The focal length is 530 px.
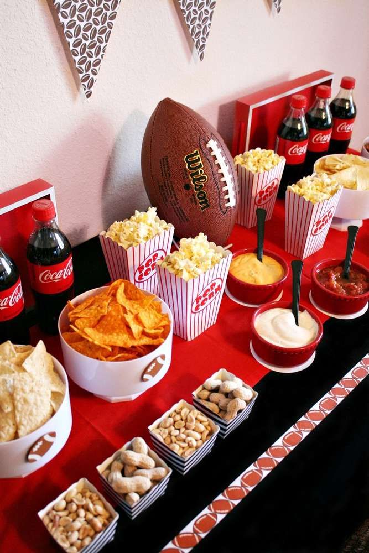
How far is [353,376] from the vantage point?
1.22m

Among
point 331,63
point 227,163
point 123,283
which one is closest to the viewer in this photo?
point 123,283

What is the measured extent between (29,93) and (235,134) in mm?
743

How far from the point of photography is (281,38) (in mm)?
1812

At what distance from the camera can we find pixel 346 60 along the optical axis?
222 centimetres

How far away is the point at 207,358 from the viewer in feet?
3.97

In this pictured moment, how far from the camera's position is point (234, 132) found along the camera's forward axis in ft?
5.68

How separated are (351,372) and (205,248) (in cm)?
44

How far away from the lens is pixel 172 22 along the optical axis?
1.44 meters

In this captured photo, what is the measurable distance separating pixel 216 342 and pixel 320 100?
0.93m

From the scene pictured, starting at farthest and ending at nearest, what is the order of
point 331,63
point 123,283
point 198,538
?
point 331,63, point 123,283, point 198,538

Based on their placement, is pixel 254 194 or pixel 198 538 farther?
pixel 254 194

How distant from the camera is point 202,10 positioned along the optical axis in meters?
1.46

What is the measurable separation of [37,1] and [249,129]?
2.58 ft

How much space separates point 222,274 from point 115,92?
56 cm

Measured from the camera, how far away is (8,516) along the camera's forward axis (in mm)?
901

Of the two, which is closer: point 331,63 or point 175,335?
point 175,335

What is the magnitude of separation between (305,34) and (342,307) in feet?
3.63

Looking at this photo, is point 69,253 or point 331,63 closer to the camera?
point 69,253

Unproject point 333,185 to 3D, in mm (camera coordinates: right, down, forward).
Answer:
(410, -251, 1473)

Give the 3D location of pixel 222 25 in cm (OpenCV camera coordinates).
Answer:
(11, -74, 157)

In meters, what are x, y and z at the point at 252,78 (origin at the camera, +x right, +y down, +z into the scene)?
(0.23, -0.66, 1.79)

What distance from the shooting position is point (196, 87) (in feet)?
5.26
